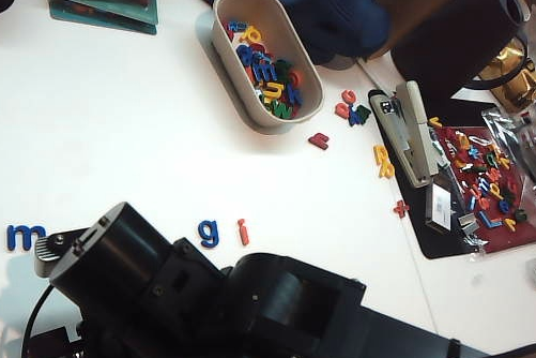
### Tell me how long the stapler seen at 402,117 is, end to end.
Around 5.8 inches.

